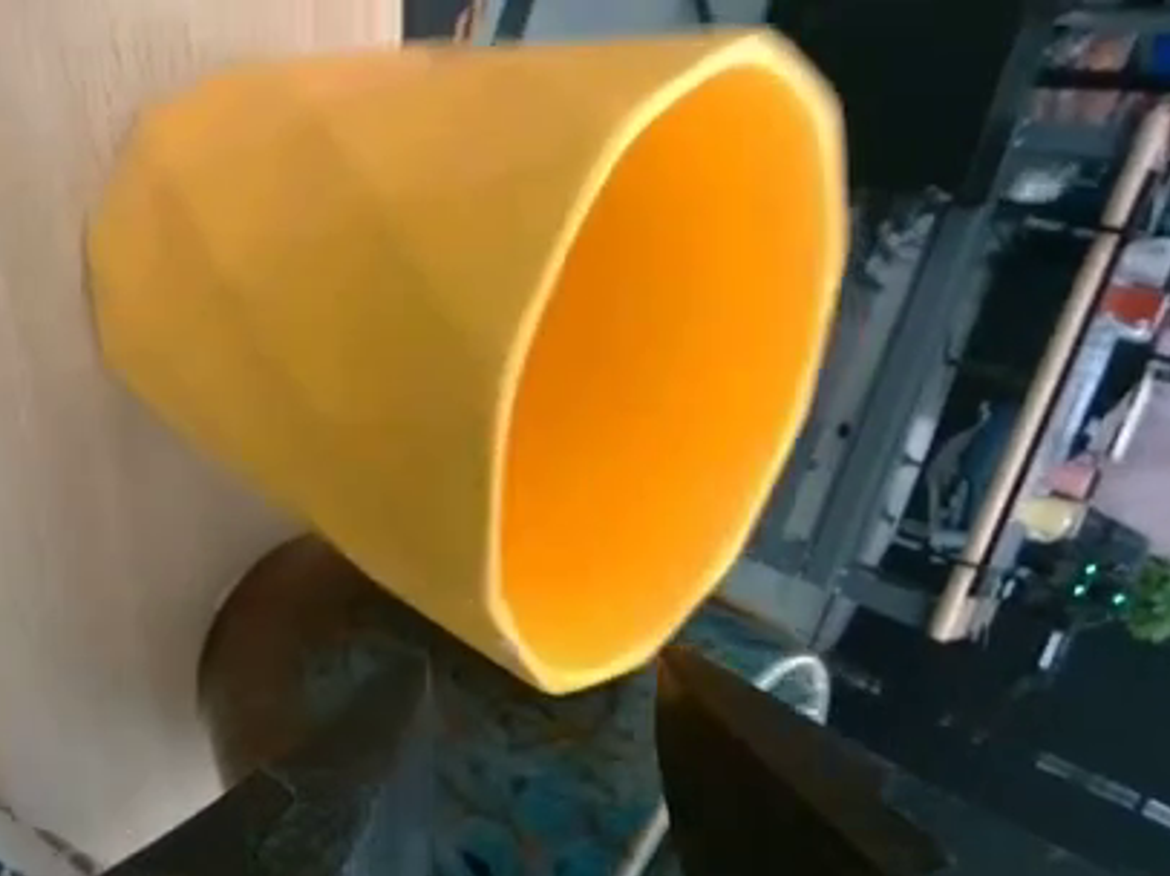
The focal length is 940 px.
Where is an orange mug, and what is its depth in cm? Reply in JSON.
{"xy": [416, 321], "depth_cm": 11.1}
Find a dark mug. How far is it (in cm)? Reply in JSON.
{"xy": [517, 733], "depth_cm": 15.5}
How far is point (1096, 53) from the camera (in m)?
2.33
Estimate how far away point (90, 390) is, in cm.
16.7
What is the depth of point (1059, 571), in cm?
231.0
